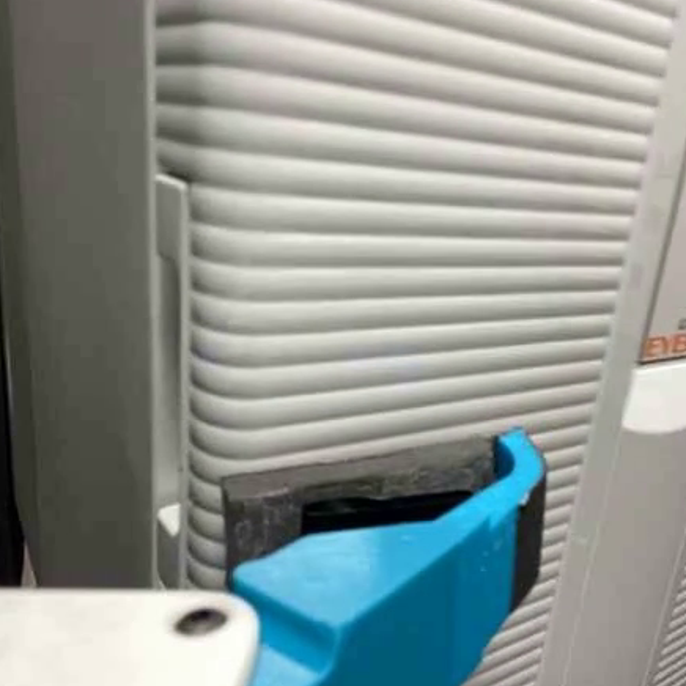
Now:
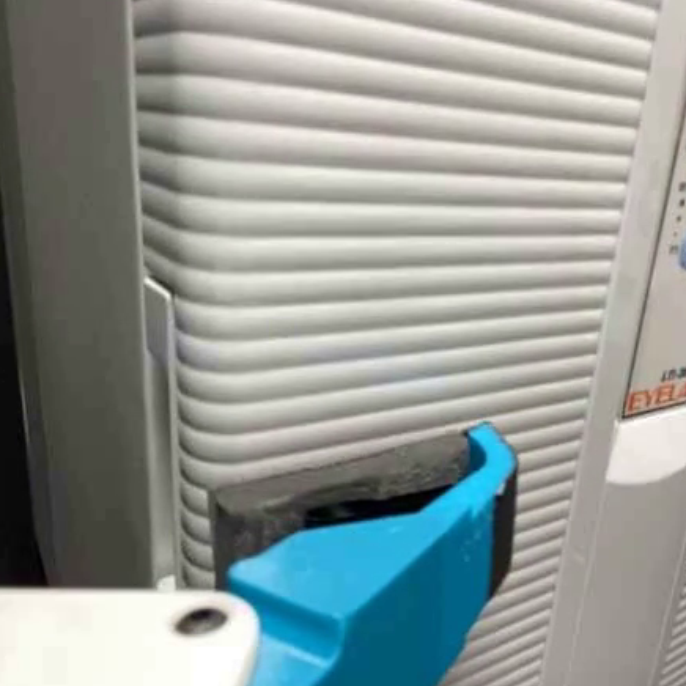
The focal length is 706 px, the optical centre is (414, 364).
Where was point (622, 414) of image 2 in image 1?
[639, 360]
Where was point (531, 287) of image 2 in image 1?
[557, 209]
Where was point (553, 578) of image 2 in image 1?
[564, 527]
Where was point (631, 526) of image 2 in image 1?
[643, 480]
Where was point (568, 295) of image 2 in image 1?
[593, 222]
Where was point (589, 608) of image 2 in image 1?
[597, 563]
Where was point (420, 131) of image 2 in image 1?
[454, 21]
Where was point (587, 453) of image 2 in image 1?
[604, 397]
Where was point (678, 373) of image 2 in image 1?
out of view
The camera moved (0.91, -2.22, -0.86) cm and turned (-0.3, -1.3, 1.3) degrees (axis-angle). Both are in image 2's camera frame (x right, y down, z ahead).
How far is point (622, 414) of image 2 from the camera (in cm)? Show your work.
Same point in image 1: (639, 360)
Lens distortion: small
Without the rotation = (639, 360) rotated by (0.3, 1.3, -1.3) degrees = (657, 351)
Parallax in y = 351 - 414 = -63 px
Pixels from centre = 351 - 364 = -13 px
Depth = (focal length * move down - pixels from centre * move ahead) / parallax = (706 * (-2.22) - (-13) * (-0.86)) / (-63) = (-1567.32 - 11.18) / (-63) = -1578.5 / (-63) = 25.1 cm
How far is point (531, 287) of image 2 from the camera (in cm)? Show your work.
Same point in image 1: (557, 209)
Lens distortion: small
Without the rotation = (557, 209) rotated by (0.3, 1.3, -1.3) degrees = (570, 201)
Parallax in y = 201 - 287 = -86 px
Pixels from centre = 201 - 364 = -163 px
Depth = (focal length * move down - pixels from centre * move ahead) / parallax = (706 * (-2.22) - (-163) * (-0.86)) / (-86) = (-1567.32 - 140.18) / (-86) = -1707.5 / (-86) = 19.9 cm
